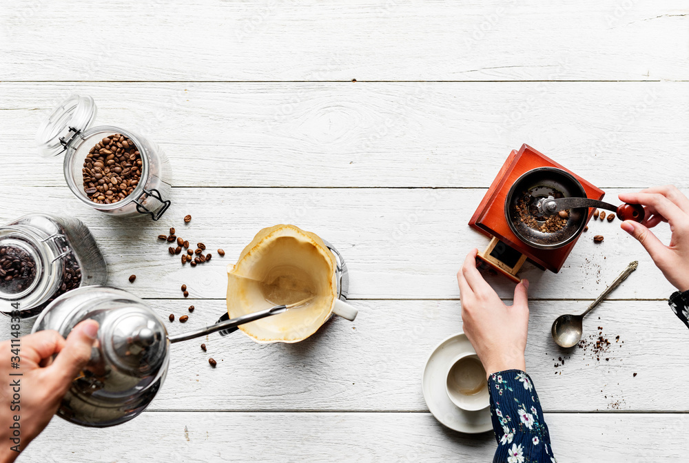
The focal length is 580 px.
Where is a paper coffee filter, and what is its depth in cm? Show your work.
Pixel: (282, 283)
Endpoints: (264, 341), (299, 228)
Size in pixels = √((299 - 264)² + (341 - 228)²) = 118 px
True size ≈ 12.7 cm
Distance = focal length × true size / size in pixels = 580 × 12.7 / 118 = 62.4 cm
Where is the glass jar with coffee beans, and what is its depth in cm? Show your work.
Pixel: (106, 161)
Endpoints: (48, 116), (167, 209)
Size in pixels = √((167 - 48)² + (209 - 116)²) = 151 px
True size ≈ 17.2 cm
Distance = focal length × true size / size in pixels = 580 × 17.2 / 151 = 66.1 cm
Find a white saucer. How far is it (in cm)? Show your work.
Pixel: (441, 394)
Endpoints: (437, 344), (464, 432)
Size in pixels = √((464 - 437)² + (432 - 344)²) = 92 px
True size ≈ 10.7 cm
Distance = focal length × true size / size in pixels = 580 × 10.7 / 92 = 67.5 cm
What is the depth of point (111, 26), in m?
0.718
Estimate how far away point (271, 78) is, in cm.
71.2
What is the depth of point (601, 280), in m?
0.696
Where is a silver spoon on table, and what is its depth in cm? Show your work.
Pixel: (575, 322)
Endpoints: (555, 342), (638, 261)
Size in pixels = √((638 - 555)² + (342 - 261)²) = 116 px
True size ≈ 13.7 cm
Distance = focal length × true size / size in pixels = 580 × 13.7 / 116 = 68.5 cm
